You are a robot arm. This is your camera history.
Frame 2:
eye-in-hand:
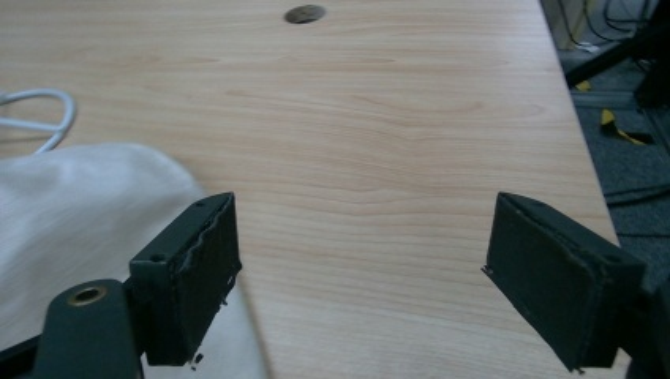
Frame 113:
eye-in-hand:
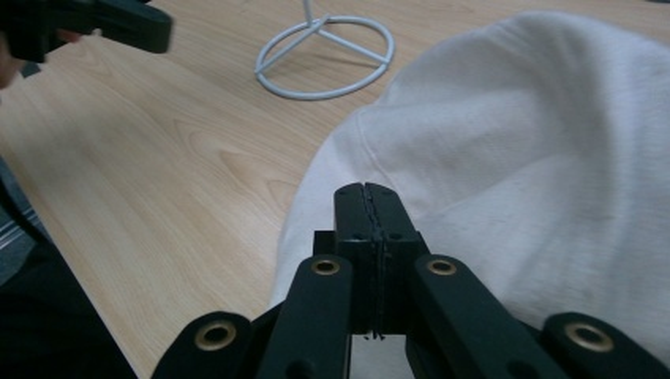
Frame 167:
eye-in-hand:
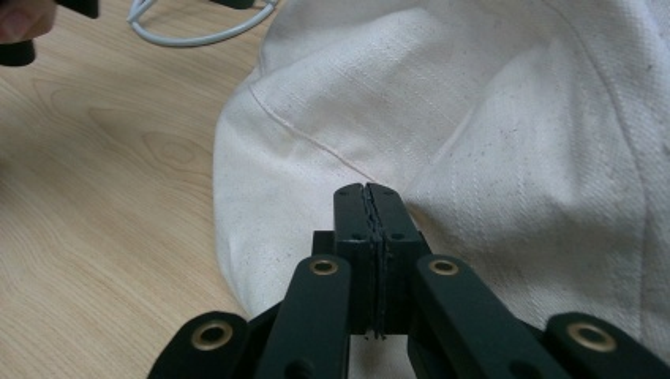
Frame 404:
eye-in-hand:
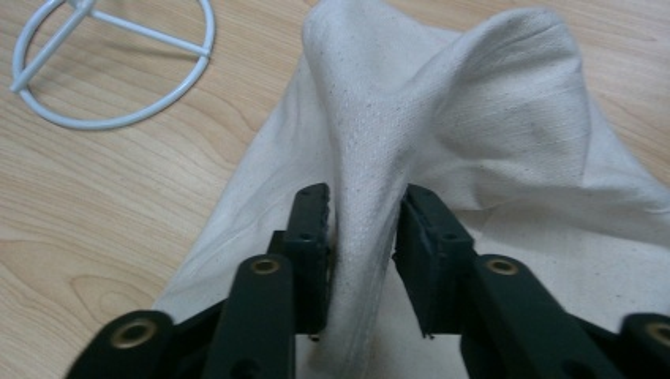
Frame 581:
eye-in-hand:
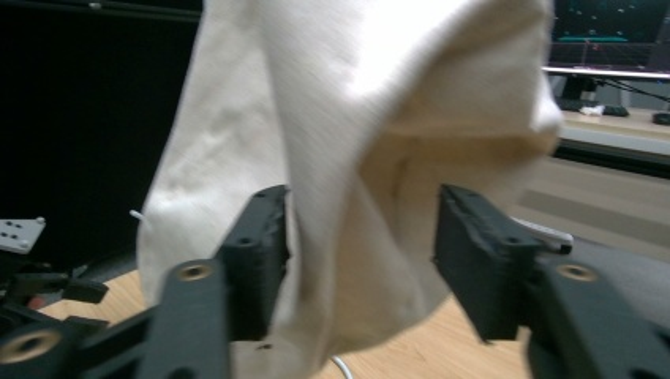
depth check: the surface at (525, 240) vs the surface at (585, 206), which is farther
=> the surface at (585, 206)
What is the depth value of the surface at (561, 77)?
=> 1.409 m
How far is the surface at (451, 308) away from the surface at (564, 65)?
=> 1.379 m
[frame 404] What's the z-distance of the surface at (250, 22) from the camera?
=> 0.239 m
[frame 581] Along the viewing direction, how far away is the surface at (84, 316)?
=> 0.440 m
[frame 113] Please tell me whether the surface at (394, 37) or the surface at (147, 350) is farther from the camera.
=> the surface at (394, 37)
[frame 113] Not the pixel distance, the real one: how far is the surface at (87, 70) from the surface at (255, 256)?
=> 0.348 m
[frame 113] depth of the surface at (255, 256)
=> 0.212 m
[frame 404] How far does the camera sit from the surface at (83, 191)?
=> 0.198 m
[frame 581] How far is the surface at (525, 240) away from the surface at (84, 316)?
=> 0.539 m
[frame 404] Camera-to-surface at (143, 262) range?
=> 0.183 m
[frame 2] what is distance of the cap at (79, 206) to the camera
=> 0.198 m
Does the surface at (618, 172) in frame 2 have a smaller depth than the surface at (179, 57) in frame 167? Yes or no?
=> no
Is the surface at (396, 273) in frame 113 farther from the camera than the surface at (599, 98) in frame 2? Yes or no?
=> no
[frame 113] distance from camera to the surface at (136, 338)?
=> 0.190 m
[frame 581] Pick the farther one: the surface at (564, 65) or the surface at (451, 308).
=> the surface at (564, 65)
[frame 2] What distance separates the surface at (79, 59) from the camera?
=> 0.388 m
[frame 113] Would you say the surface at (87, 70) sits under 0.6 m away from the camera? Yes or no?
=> yes
